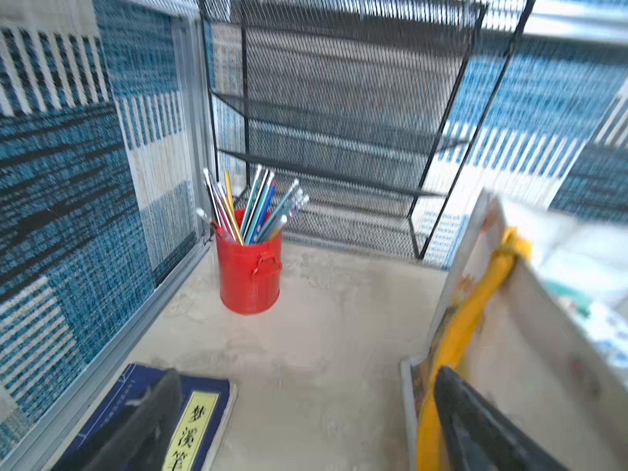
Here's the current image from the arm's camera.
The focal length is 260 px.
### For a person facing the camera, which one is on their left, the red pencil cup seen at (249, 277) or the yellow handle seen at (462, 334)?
the yellow handle

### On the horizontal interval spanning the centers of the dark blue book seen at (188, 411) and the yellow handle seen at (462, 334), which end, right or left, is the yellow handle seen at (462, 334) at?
right

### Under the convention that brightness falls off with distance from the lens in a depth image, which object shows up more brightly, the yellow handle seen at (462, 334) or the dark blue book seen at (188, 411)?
the yellow handle

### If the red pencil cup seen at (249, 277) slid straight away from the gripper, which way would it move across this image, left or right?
left

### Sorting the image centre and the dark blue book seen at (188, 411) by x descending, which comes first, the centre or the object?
the centre

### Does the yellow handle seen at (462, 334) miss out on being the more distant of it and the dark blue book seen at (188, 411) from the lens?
yes

